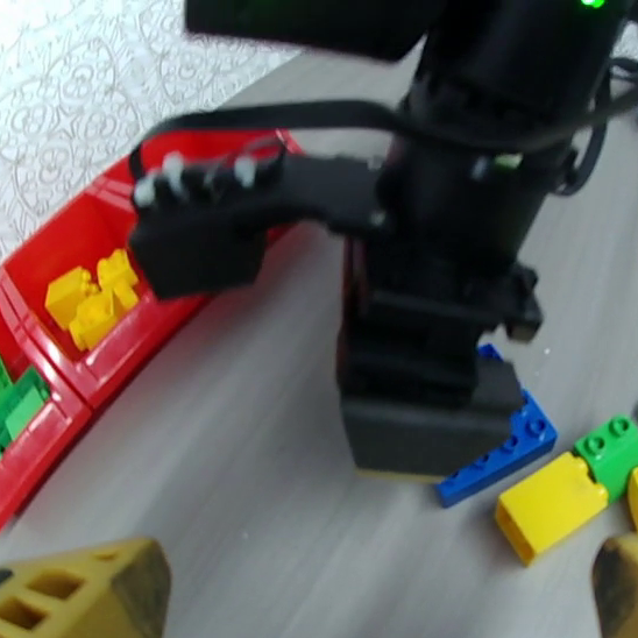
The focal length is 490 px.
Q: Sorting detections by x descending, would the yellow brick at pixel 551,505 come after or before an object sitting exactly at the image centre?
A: before
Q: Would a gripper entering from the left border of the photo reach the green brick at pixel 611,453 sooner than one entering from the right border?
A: no
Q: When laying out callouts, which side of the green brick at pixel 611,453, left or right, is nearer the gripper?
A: left
